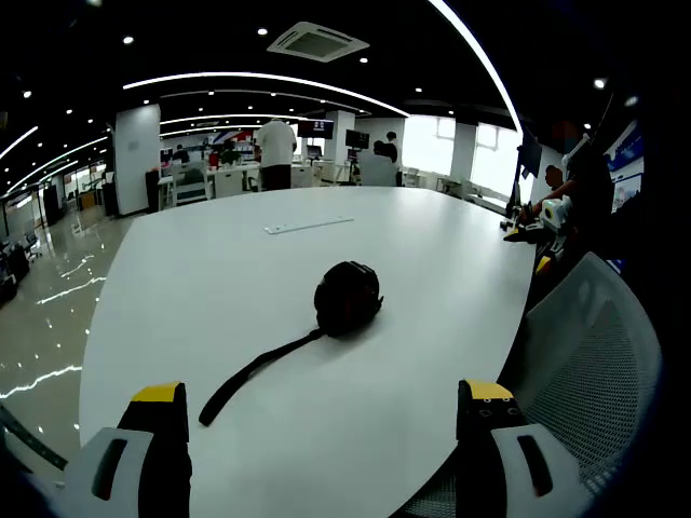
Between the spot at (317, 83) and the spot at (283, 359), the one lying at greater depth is the spot at (317, 83).
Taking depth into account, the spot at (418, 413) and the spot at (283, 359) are 15.7 centimetres apart.
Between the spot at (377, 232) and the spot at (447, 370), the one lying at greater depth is the spot at (377, 232).
